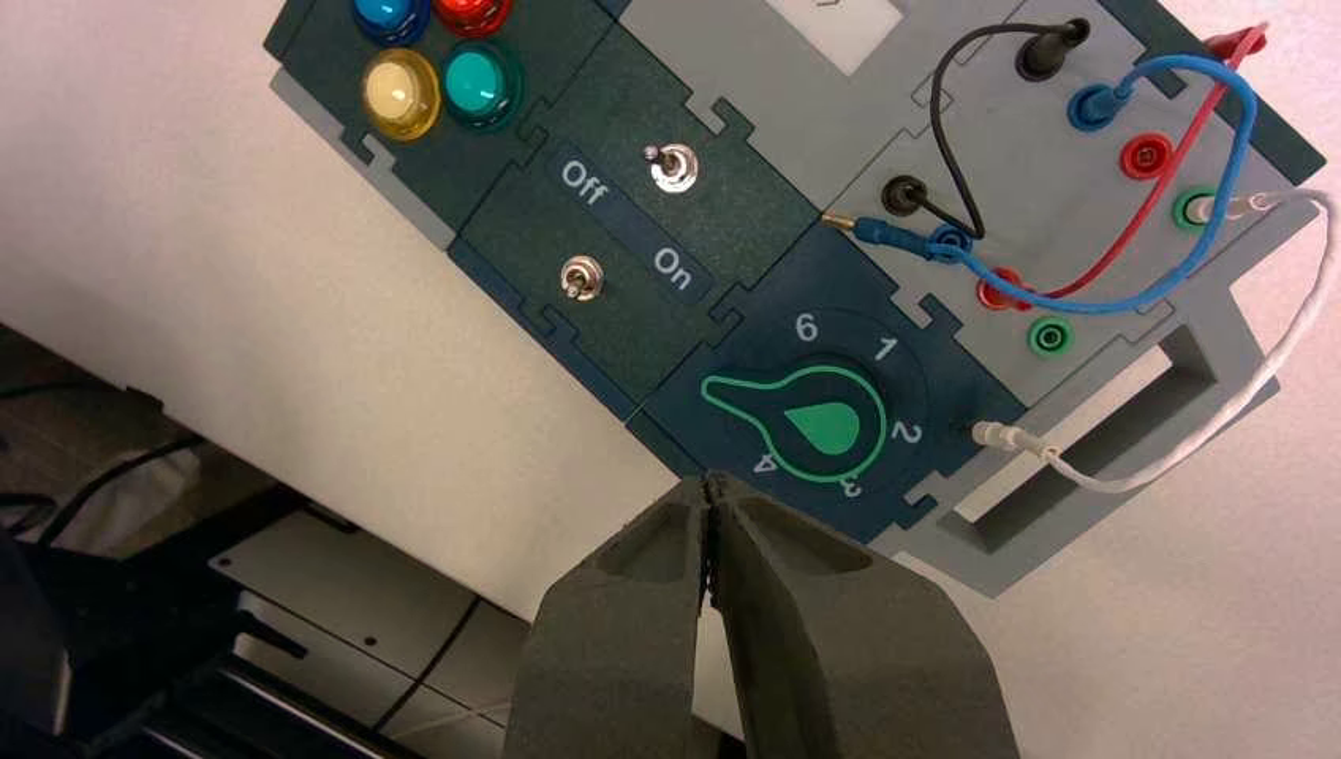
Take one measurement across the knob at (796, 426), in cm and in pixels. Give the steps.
Actual size ≈ 3.9 cm
Endpoints: (791, 372), (801, 478)
Size in the image = sqrt((801 - 791)^2 + (478 - 372)^2) = 106 px
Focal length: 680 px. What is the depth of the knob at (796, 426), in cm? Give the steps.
Depth = focal length * actual size / size in the image = 680 * 3.9 / 106 = 25.0 cm
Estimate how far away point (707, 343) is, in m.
0.259
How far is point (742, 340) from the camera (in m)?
0.256
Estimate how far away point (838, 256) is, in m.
0.241
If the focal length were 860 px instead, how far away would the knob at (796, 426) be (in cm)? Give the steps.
Depth = focal length * actual size / size in the image = 860 * 3.9 / 106 = 31.6 cm
